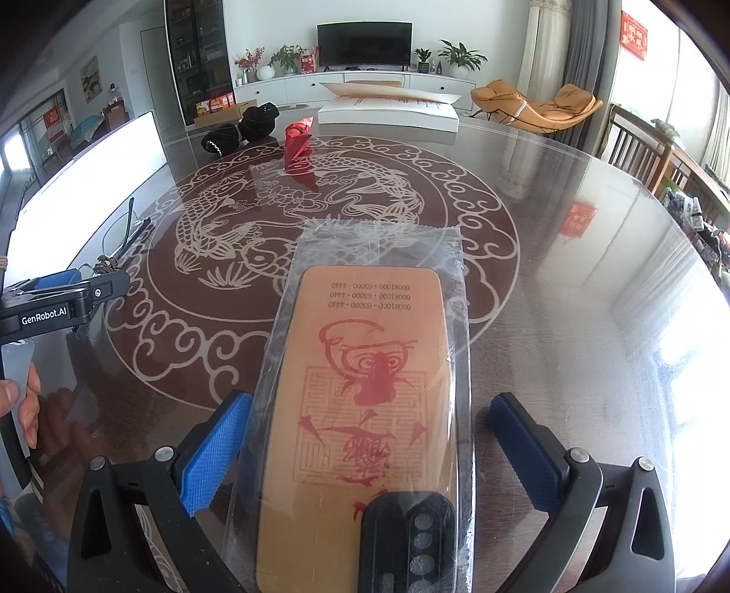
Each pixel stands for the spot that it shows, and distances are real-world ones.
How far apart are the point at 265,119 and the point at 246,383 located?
35.1 centimetres

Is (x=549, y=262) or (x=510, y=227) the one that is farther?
(x=510, y=227)

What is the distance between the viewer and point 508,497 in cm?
8.6

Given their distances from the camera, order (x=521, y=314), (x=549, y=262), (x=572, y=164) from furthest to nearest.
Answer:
(x=572, y=164) → (x=549, y=262) → (x=521, y=314)

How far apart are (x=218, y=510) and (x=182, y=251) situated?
177mm

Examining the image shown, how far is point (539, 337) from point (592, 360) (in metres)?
0.04

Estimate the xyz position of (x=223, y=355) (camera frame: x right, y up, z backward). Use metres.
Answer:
(-0.073, -0.021, -0.126)

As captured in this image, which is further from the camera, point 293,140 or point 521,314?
point 293,140

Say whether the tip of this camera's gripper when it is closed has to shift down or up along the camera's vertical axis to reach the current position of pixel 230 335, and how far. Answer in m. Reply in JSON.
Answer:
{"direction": "up", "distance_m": 0.025}

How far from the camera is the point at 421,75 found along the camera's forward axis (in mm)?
1812

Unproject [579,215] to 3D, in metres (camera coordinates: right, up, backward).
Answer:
(0.209, 0.097, -0.211)

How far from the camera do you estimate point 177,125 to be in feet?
8.15

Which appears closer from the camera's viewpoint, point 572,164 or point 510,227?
point 510,227

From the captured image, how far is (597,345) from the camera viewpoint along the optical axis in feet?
0.42

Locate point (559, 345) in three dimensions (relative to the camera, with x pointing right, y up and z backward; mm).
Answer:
(104, -18, -128)

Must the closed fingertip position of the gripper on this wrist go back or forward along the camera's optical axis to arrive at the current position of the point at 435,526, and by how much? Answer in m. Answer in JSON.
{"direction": "back", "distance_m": 0.057}

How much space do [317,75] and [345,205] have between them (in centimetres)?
276.8

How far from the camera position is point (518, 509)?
82mm

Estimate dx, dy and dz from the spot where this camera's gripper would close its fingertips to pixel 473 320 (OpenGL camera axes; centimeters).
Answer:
(5.2, 3.3, -0.9)

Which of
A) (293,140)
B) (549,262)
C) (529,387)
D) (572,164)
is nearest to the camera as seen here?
(529,387)

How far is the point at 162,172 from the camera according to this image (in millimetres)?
290

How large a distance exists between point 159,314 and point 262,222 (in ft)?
0.32

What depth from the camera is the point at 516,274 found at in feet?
0.52

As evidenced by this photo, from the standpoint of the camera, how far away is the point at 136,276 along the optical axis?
16.2 centimetres

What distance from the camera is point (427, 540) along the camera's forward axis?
69mm

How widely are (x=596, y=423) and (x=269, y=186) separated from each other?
29.3cm

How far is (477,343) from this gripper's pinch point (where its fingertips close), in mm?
56
